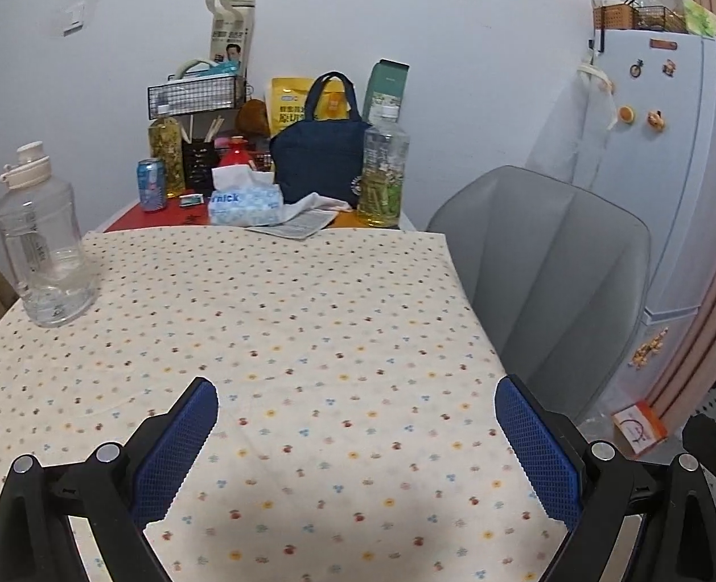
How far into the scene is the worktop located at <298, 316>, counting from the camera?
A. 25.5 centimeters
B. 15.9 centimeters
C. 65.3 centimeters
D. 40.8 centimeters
D.

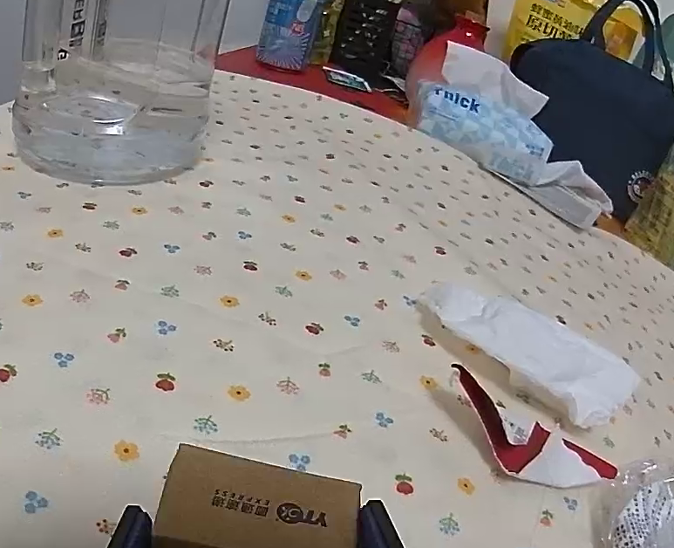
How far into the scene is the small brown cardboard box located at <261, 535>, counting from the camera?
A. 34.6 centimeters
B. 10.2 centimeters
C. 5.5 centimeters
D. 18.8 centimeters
B.

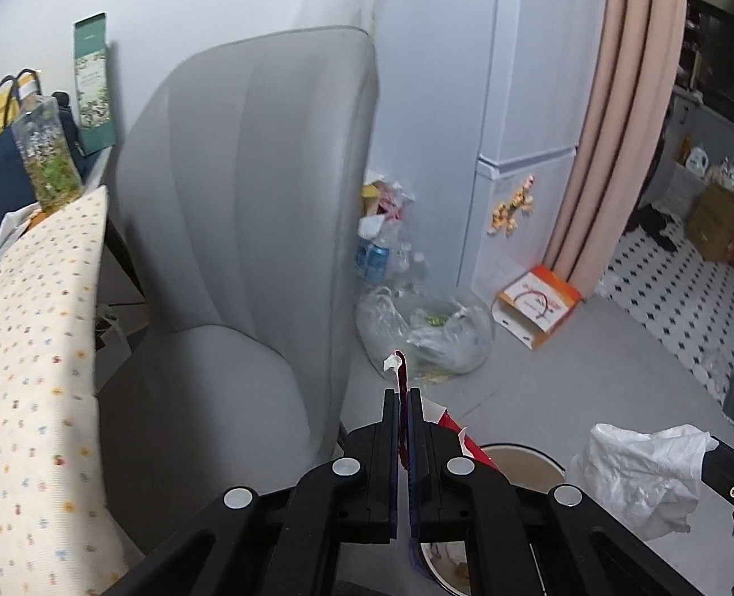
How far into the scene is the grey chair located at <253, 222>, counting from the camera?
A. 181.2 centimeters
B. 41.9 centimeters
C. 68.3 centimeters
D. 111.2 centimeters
B.

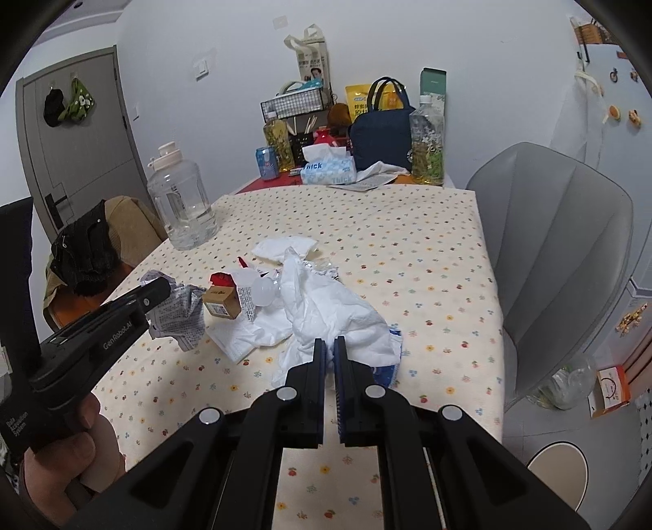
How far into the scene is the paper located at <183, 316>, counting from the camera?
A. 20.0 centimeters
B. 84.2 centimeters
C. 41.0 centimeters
A.

